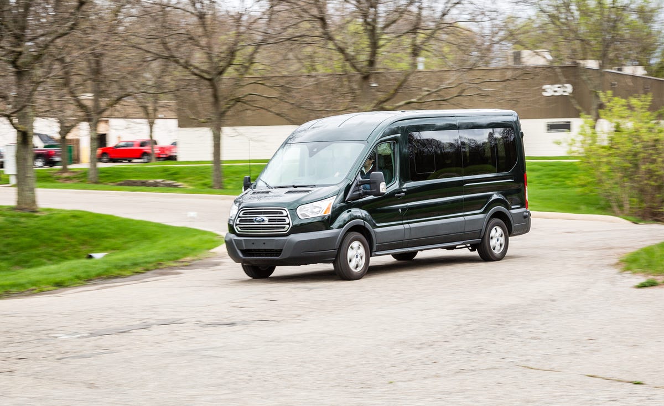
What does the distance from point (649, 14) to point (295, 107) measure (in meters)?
27.6

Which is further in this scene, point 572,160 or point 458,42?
point 572,160

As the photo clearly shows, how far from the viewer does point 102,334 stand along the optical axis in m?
8.52

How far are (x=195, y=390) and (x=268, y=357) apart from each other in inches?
47.3

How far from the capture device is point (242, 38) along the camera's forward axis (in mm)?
30484

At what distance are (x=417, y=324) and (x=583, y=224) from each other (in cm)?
1528

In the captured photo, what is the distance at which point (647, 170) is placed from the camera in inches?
1007

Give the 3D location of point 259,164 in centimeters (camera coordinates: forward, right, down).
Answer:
(4831, -407, -217)

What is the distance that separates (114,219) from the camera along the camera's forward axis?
21.9 meters

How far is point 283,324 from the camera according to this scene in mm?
8805

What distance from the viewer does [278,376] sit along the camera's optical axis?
21.5 ft

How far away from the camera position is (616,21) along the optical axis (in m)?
44.3

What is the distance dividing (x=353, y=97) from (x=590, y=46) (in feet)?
54.4

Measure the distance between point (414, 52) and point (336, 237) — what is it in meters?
17.7

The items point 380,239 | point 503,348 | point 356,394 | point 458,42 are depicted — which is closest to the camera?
point 356,394

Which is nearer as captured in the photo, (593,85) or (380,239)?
(380,239)

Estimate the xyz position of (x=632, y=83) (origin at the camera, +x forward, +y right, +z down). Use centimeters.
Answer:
(4838, 1685, -670)

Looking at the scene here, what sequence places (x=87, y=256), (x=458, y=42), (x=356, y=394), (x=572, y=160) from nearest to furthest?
(x=356, y=394) < (x=87, y=256) < (x=458, y=42) < (x=572, y=160)

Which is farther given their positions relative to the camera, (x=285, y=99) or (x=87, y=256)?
(x=285, y=99)

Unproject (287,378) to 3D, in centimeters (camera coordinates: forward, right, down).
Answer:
(650, -34, 132)

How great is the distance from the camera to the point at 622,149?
2584 centimetres

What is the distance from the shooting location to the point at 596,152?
2681 cm

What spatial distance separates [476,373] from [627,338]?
2.01 meters
